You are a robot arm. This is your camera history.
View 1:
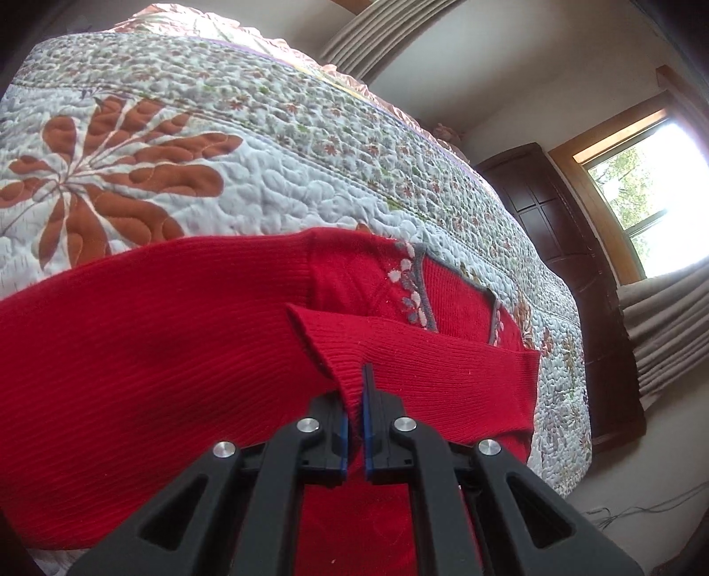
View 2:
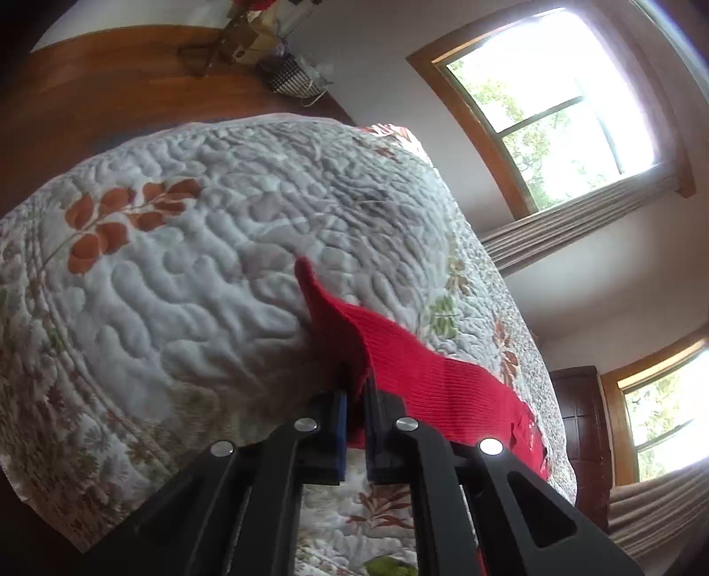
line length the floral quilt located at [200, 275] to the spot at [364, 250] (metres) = 0.118
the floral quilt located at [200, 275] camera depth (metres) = 0.117
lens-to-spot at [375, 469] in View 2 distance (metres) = 0.065
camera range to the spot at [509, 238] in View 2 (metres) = 1.690
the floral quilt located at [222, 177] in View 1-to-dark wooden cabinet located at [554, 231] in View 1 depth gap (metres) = 1.000
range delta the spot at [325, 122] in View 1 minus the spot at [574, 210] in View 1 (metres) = -0.847
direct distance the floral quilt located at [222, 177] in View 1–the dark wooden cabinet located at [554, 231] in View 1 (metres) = 1.574
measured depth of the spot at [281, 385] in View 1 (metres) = 0.139
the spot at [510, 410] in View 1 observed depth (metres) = 0.292
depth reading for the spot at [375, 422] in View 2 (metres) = 0.079
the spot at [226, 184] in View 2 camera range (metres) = 0.148
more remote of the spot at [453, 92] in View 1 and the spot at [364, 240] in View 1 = spot at [453, 92] in View 1
